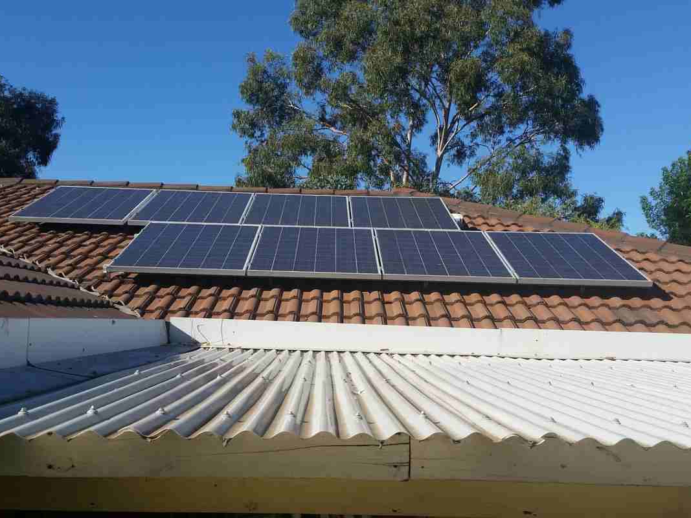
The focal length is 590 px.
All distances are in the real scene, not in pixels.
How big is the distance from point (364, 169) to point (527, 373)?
2307cm

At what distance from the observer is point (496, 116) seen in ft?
96.8

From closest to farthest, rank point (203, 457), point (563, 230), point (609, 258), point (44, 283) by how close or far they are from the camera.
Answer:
point (203, 457) → point (44, 283) → point (609, 258) → point (563, 230)

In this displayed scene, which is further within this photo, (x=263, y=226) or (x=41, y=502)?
(x=263, y=226)

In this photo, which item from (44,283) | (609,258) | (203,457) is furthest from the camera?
(609,258)

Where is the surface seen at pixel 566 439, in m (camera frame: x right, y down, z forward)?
(1.10, 0.90, 2.91)

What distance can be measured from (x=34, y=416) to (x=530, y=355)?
5.59m

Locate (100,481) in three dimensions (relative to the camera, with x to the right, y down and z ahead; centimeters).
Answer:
(-127, 115, 304)

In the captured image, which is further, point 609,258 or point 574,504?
point 609,258

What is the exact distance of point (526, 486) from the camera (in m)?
3.10

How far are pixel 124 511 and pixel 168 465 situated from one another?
66cm

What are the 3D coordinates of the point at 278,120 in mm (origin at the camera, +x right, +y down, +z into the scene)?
(-3612, -7493, 31837)

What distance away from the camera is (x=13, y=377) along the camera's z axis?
4142 millimetres

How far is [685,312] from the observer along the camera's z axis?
26.6ft

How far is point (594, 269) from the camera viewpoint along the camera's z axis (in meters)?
8.66

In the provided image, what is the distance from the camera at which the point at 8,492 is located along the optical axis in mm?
3044

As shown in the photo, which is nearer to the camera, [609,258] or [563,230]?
[609,258]

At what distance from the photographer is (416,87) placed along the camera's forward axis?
2906cm

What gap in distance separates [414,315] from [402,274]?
77 cm

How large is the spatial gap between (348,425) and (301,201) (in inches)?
342

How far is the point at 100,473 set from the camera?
2.80 meters

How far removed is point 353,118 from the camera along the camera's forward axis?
2965 centimetres

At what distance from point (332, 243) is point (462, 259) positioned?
2.00 m
